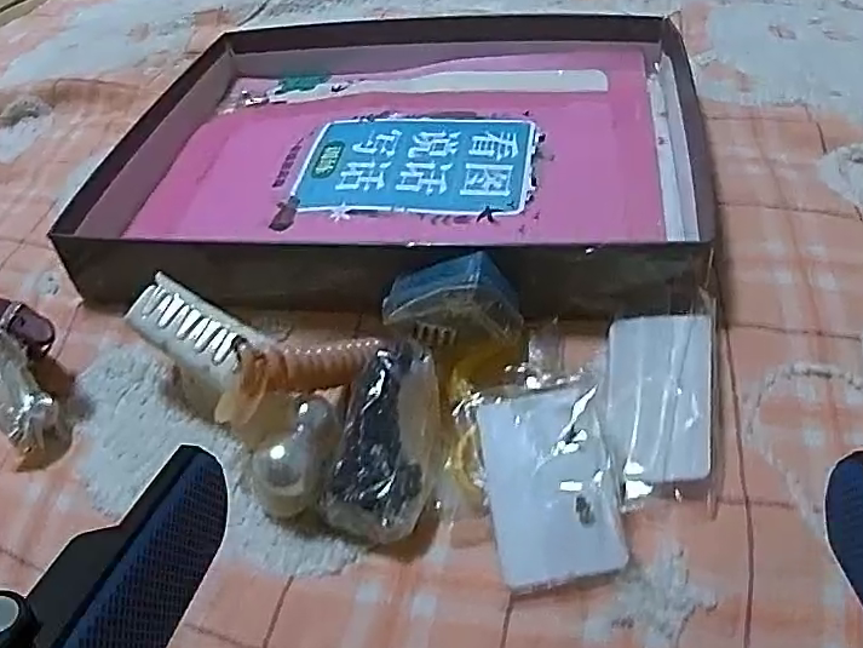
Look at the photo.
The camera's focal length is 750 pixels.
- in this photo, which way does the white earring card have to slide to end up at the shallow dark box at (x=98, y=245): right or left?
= left
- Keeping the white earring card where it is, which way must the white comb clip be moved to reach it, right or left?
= right
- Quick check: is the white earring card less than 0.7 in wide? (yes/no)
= No
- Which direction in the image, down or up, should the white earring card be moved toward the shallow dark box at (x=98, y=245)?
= up
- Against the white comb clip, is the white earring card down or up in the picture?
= down
